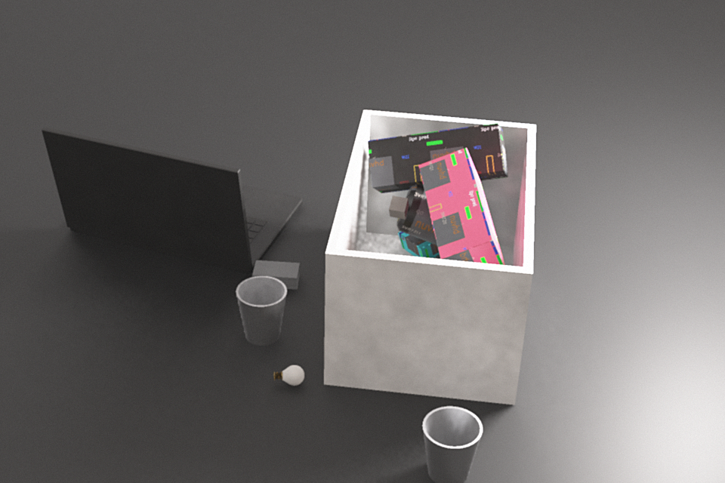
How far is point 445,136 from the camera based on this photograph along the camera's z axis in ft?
5.640

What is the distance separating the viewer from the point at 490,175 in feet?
5.687

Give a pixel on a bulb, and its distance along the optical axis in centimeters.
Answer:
(291, 375), 161.5 centimeters

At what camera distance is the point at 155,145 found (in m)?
2.147

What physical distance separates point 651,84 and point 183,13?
100.6 cm

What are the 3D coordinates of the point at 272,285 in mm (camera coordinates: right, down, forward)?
(-128, 63, 1704)

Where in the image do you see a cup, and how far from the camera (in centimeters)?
(452,434), 150.9 centimeters

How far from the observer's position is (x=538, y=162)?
84.00 inches

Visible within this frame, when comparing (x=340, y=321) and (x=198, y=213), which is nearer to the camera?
(x=340, y=321)

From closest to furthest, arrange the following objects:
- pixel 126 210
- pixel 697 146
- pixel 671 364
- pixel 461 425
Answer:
pixel 461 425, pixel 671 364, pixel 126 210, pixel 697 146

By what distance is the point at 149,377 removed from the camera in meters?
1.637

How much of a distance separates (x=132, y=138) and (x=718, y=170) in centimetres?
105.0

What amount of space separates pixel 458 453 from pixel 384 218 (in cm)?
56.1

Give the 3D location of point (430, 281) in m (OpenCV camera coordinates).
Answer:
(0.086, 0.051, 1.514)

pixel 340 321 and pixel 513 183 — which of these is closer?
pixel 340 321

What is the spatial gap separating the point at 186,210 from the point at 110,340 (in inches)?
8.95

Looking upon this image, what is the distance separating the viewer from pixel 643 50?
252.0cm

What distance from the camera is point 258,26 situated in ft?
8.417

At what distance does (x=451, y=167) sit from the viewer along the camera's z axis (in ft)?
5.405
